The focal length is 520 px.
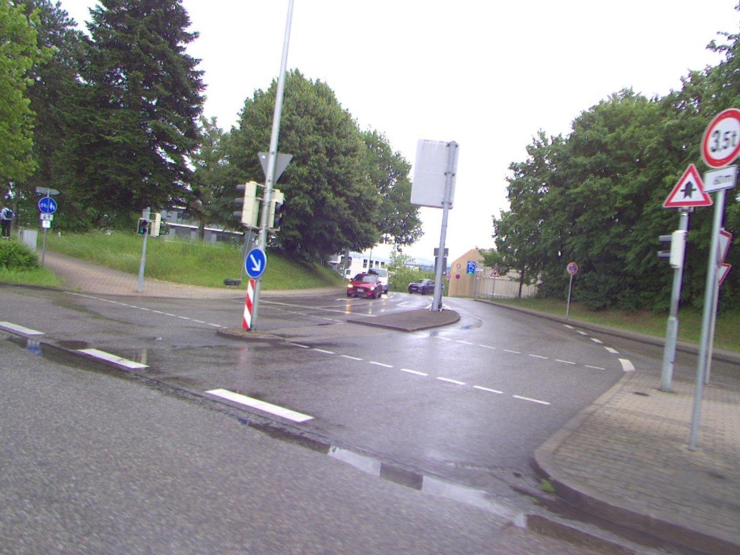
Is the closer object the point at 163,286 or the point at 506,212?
the point at 163,286

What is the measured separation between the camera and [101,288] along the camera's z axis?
67.0 ft

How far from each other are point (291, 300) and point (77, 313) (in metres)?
13.1

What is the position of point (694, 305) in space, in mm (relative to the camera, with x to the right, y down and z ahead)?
(17245, 1426, 26776)

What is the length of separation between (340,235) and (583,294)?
1727cm

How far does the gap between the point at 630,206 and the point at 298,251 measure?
23.0 m

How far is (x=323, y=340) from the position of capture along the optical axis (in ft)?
38.7

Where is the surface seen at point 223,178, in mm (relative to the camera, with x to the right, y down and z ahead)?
(-10540, -6905, 38667)

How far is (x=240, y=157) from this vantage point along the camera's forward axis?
36446 mm

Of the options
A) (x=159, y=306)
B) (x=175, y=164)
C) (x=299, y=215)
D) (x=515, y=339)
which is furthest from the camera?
(x=299, y=215)

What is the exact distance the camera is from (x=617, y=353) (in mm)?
14690

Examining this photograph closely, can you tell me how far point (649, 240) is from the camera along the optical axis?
26315 millimetres

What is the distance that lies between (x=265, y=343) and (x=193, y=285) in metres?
16.2

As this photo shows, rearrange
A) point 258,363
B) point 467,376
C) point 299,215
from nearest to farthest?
point 258,363, point 467,376, point 299,215

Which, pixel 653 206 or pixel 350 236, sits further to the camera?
pixel 350 236

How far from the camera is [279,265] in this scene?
1404 inches

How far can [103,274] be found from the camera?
24.0 metres

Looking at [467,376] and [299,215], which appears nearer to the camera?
[467,376]

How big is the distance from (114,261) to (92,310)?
1532 centimetres

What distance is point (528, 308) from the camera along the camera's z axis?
36.6 m

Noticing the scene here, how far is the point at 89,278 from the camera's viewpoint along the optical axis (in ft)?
73.0

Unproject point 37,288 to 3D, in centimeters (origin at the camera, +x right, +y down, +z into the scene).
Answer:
(-1140, 37, 1878)

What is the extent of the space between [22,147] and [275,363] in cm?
2615
